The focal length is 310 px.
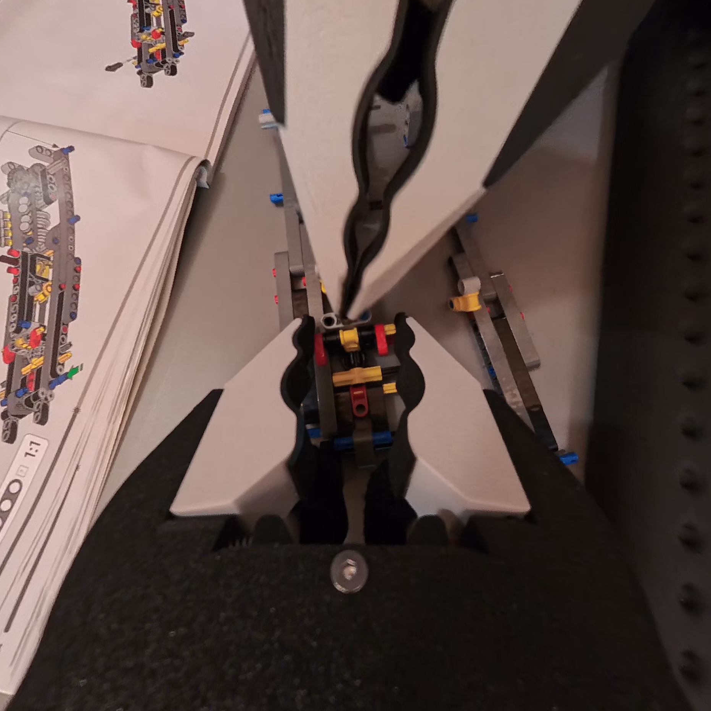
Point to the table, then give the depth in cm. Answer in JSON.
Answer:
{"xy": [226, 308], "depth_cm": 16.9}

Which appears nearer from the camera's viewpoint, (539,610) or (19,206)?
(539,610)

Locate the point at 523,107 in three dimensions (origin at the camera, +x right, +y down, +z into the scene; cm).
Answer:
(4.1, -6.0, 7.5)

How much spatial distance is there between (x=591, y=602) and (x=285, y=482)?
0.190 ft

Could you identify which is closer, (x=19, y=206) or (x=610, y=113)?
(x=19, y=206)

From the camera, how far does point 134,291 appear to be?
161 mm

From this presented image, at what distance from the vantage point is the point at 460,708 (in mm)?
37

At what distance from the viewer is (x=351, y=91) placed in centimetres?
7.6

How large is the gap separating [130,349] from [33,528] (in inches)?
3.54

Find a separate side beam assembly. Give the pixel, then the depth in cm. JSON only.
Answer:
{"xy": [499, 336], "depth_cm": 15.9}

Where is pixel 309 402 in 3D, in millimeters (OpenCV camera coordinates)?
(-22, 23, 148)

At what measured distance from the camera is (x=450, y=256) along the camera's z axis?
171 mm

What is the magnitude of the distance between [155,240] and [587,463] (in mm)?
249

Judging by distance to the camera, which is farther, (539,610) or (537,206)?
(537,206)

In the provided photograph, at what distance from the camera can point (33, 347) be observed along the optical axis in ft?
0.518

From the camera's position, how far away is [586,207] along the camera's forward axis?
0.606ft

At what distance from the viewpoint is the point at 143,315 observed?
158mm

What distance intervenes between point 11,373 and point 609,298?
31.1 centimetres

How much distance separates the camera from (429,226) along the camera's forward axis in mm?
95

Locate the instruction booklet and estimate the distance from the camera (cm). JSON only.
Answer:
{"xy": [87, 268], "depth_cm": 16.5}

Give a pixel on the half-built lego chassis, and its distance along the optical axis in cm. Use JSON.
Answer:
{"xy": [356, 372], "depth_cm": 14.7}
